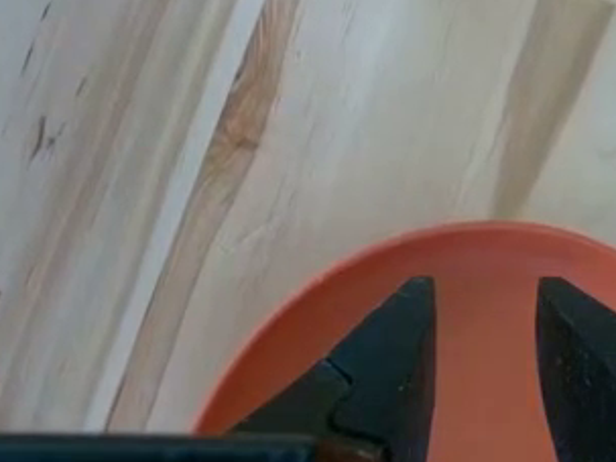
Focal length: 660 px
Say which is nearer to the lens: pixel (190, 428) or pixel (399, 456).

pixel (399, 456)

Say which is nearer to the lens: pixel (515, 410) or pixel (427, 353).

pixel (427, 353)

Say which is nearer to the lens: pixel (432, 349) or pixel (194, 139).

pixel (432, 349)

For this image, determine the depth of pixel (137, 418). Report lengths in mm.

~233 millimetres

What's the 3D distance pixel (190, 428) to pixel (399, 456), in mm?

~179 millimetres

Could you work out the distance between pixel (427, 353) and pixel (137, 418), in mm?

~170 millimetres

